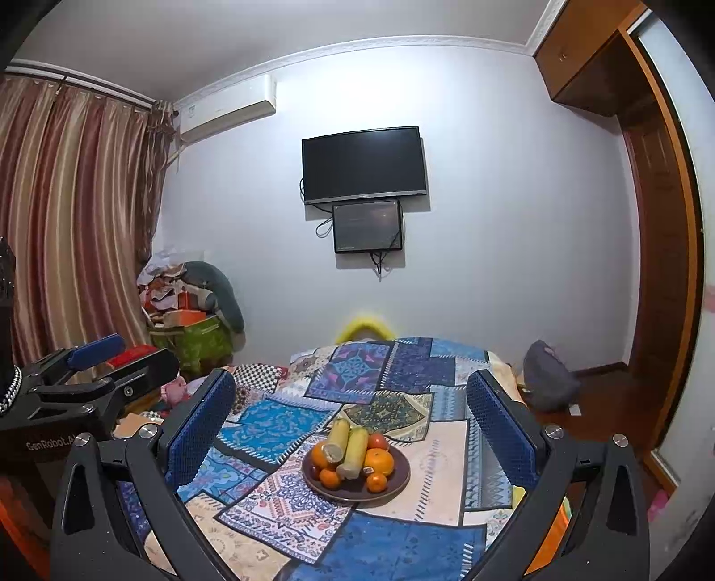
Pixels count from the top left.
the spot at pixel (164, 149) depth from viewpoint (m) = 1.71
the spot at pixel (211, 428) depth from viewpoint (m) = 0.09
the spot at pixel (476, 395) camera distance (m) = 0.11
